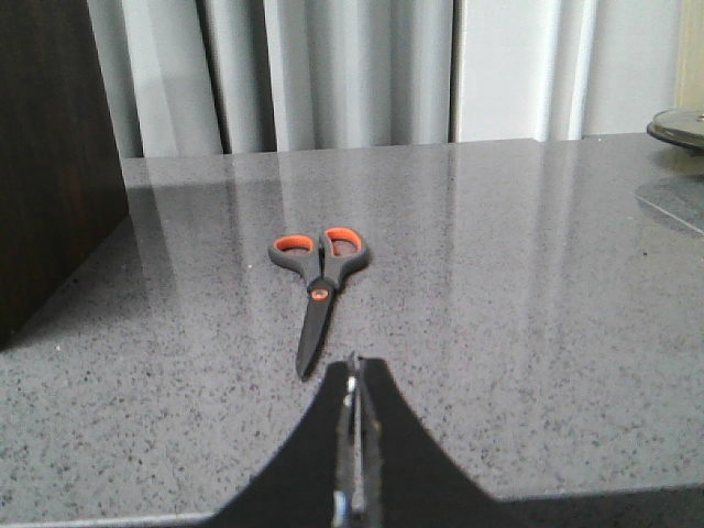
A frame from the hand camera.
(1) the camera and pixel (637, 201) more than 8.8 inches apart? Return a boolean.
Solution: true
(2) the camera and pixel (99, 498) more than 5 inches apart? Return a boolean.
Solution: true
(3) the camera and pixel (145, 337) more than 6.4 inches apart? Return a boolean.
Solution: true
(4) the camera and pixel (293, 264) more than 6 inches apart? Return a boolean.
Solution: true
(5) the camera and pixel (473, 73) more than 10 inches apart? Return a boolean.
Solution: true
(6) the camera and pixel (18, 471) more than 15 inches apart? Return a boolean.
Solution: false
